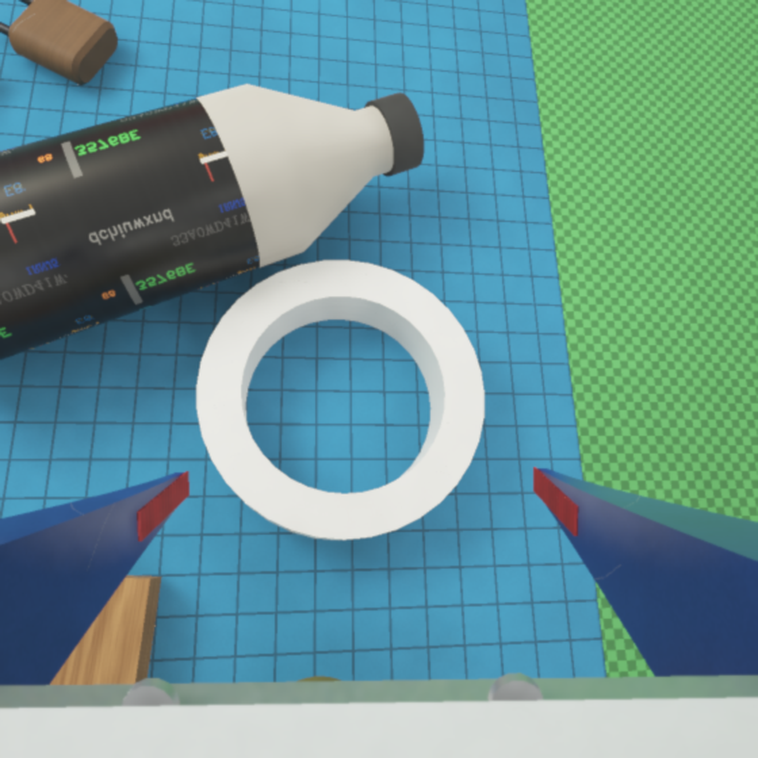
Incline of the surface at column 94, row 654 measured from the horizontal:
0 deg
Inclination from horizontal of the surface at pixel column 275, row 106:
28 deg
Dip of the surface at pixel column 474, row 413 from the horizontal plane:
0 deg
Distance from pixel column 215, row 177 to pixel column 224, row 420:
82 mm
